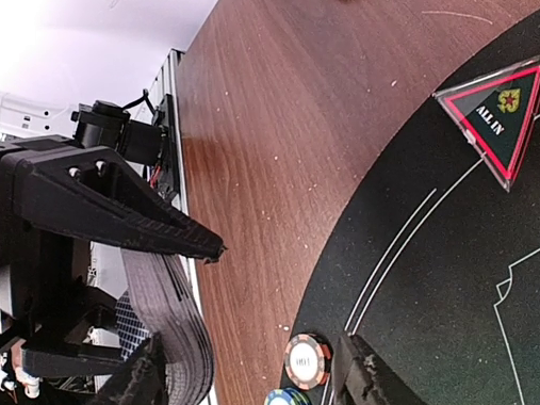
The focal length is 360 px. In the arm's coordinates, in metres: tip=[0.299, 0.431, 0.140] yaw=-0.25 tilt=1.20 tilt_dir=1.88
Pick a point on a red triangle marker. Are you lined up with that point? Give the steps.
Red triangle marker: pixel (494, 106)
Going straight down, the gripper lands at: (440, 329)
Error right in the image ≈ 0.061 m
Error up in the image ≈ 0.099 m
Image right, in the arm's axes = (cos(yaw), sin(yaw)) = (cos(-0.25), sin(-0.25)) = (0.969, -0.247)
Image up, in the arm's axes = (-sin(yaw), cos(yaw)) = (0.247, 0.969)
Move = error right × image right + error up × image up = 0.061 × (0.969, -0.247) + 0.099 × (0.247, 0.969) = (0.084, 0.081) m
Target = tip + move = (0.299, 0.431) + (0.084, 0.081) = (0.383, 0.512) m
Length of the move = √(0.084² + 0.081²) = 0.117 m
Lined up (within 0.02 m)? 0.117 ≥ 0.02, so no
